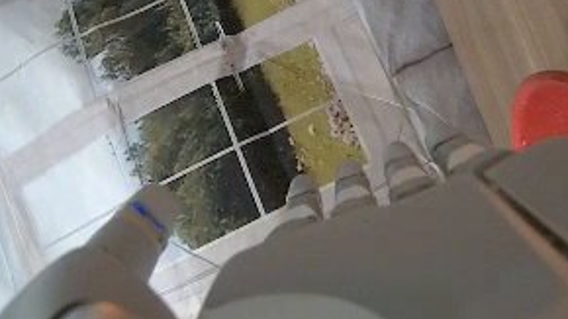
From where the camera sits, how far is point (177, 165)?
0.47 meters

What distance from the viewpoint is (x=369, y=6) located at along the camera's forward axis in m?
0.47

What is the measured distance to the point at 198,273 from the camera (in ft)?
1.52

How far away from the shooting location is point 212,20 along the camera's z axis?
19.07 inches

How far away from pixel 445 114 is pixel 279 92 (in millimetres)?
182

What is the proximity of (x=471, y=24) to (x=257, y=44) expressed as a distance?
0.22 m

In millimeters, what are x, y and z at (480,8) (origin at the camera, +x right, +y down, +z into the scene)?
(167, -118, 356)

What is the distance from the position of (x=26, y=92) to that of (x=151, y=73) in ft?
0.51

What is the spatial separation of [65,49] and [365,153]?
0.35 metres

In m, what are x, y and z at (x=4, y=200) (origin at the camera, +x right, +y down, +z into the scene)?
(-0.336, 0.043, 0.538)

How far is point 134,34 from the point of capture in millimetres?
490

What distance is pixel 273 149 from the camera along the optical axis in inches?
18.26

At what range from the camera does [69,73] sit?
1.604ft

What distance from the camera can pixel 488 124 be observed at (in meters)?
0.46

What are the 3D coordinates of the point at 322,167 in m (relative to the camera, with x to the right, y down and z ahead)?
(0.040, 0.006, 0.462)

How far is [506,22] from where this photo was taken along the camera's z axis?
321 mm
